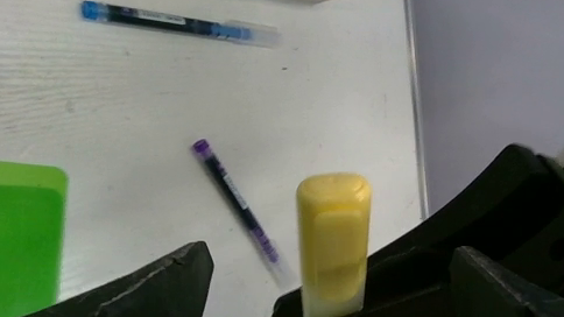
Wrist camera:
| closer to fingertips, the purple pen at pixel (x=232, y=199) vs the highlighter | the highlighter |
| the blue pen at pixel (x=174, y=21) distance along gripper axis | 183 millimetres |
| the blue pen at pixel (x=174, y=21) lateral position vs fingertips | left: 102 millimetres |
